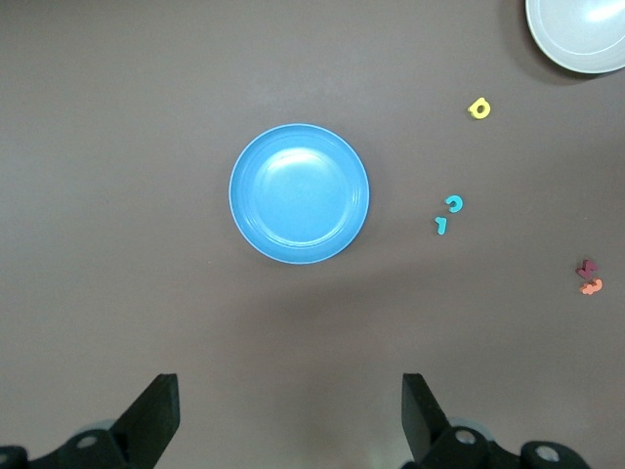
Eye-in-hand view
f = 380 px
Q1. 100 centimeters: is pixel (277, 243) farther than that from the camera? Return a boolean.
A1. False

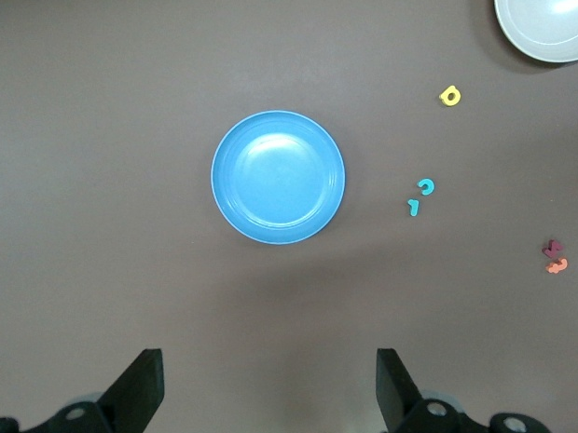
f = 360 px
Q2. 100 centimeters: is pixel (106, 372) farther than that from the camera? Return a boolean.
A2. False

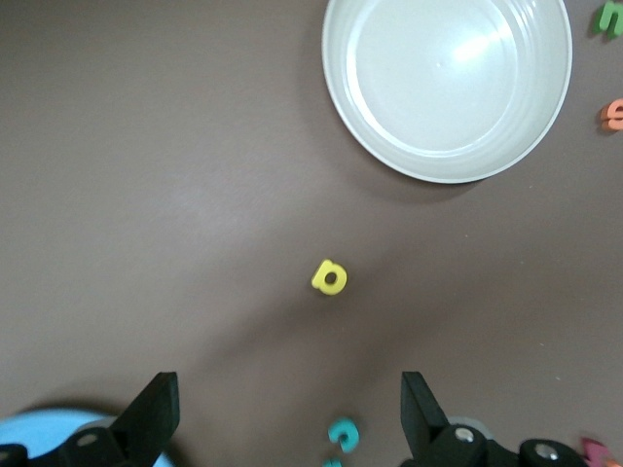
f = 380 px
Q3. 20 centimeters: is pixel (309, 187) farther than that from the camera? Return a boolean.
A3. True

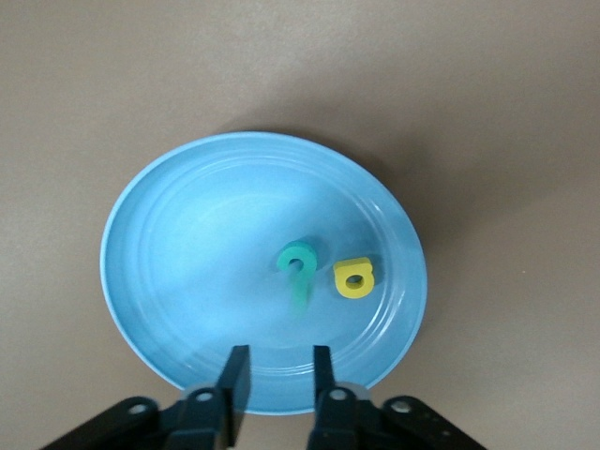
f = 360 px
Q4. 11 centimeters: is pixel (124, 185) farther than that from the camera? Return a boolean.
A4. True

